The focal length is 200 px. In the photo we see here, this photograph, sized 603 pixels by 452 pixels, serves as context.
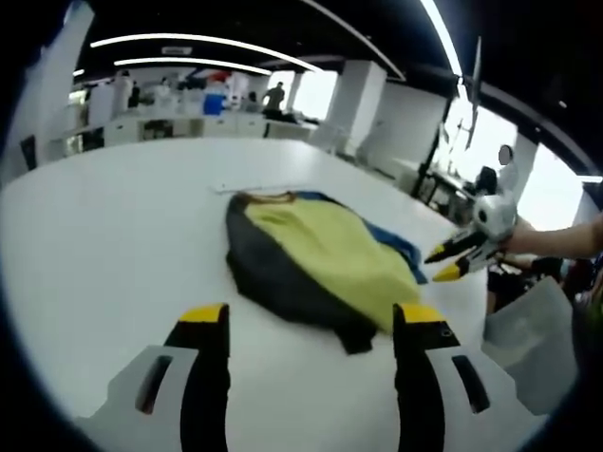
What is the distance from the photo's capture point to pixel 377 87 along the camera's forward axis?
11.844 feet

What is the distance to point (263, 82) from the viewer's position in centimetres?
534.6

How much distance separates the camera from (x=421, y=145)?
381.1 cm

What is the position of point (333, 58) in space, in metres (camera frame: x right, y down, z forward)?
(0.768, -4.239, 3.759)

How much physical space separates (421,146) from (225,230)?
4891 mm

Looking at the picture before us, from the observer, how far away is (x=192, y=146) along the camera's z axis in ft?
2.23

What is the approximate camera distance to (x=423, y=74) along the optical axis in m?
2.91

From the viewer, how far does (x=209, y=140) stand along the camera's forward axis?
82.2 cm

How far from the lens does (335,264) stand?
10.64 inches

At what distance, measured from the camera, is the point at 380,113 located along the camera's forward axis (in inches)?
168.19

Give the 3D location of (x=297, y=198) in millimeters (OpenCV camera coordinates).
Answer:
(-9, -62, 461)

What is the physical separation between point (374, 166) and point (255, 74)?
15.741 ft

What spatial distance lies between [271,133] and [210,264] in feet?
9.29

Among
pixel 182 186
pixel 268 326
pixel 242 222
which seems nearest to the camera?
pixel 268 326

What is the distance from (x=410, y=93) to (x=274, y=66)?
176.32 inches

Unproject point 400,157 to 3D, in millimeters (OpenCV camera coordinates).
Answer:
(2357, -1647, 4228)

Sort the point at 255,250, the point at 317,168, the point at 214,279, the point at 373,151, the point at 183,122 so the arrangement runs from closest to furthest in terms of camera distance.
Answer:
the point at 214,279 < the point at 255,250 < the point at 317,168 < the point at 183,122 < the point at 373,151

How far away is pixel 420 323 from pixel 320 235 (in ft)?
0.88

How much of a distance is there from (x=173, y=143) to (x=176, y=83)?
6.11 metres

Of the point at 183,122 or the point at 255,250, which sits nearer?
the point at 255,250

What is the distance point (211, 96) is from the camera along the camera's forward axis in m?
1.82

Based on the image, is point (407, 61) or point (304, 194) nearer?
point (304, 194)

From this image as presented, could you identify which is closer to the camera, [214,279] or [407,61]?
[214,279]
